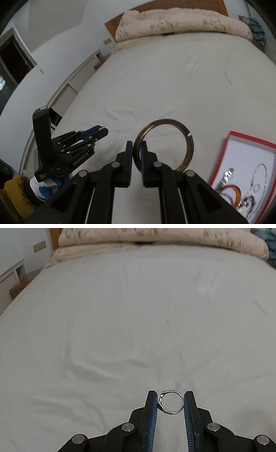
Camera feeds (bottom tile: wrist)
- Estimate the real-world distance between the bed at <140, 322> and the rolled quilt at <161, 229>. Measure in cm. Just the number.
= 88.2
- Straight-line distance, point <145, 256> to point <157, 436>, in cm? Just the number.
= 84.3
- Point <88, 436> is it farther from camera than the bed at <140, 322>? Yes or no?
= No
- checking depth order, point <174, 311> or the rolled quilt at <161, 229> nearer the camera?
= point <174, 311>
- What's the as-the-crow-flies distance from point <79, 283> to point <88, 436>, in cm? Just the number.
= 59.2
- how far away is point <64, 320> from the camera in this shot
Measure in cm. Just the number.
= 42.9
- How far does the camera sit from point <157, 436>, in cm? Just the number.
= 19.1
